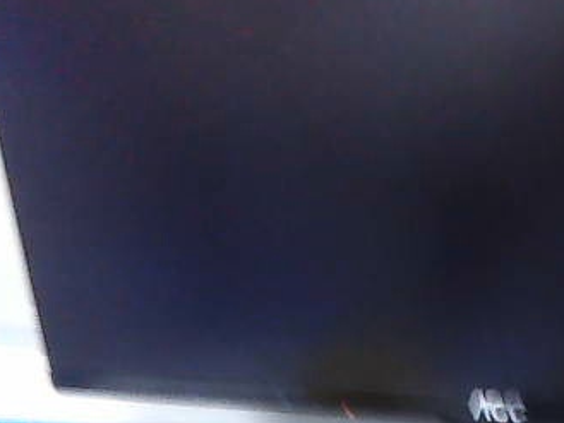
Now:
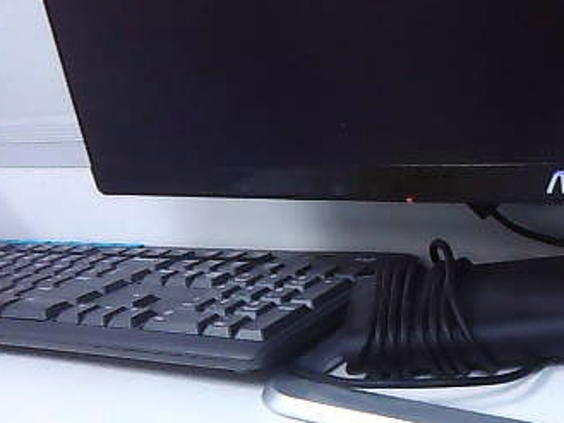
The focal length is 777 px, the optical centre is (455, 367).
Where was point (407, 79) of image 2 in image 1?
[349, 317]
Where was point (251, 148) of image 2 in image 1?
[206, 363]
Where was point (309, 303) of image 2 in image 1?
out of view
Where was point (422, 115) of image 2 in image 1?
[362, 346]
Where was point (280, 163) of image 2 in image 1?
[232, 378]
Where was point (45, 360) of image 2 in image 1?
out of view
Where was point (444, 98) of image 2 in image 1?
[382, 334]
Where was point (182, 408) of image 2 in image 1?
out of view
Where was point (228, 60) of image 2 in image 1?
[189, 291]
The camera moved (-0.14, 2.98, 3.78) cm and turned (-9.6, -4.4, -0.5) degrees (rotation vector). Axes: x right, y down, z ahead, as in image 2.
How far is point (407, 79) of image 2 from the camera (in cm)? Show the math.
In image 1: (349, 317)
Lens distortion: small
With the camera's turn undone = (349, 317) rotated by (9.6, 4.4, 0.5) degrees = (409, 184)
Parallax in y = 184 - 79 = 105 px
Pixels from centre = 184 - 367 = -183 px
Depth = (focal length * move down - pixels from centre * move ahead) / parallax = (777 * 2.98 - (-183) * 3.78) / 105 = (2315.46 - (-691.74)) / 105 = 3007.2 / 105 = 28.6 cm
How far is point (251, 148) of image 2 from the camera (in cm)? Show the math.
In image 1: (206, 363)
Lens distortion: small
With the camera's turn undone = (206, 363) rotated by (9.6, 4.4, 0.5) degrees = (268, 231)
Parallax in y = 231 - 148 = 83 px
Pixels from centre = 231 - 367 = -136 px
Depth = (focal length * move down - pixels from centre * move ahead) / parallax = (777 * 2.98 - (-136) * 3.78) / 83 = (2315.46 - (-514.08)) / 83 = 2829.54 / 83 = 34.1 cm
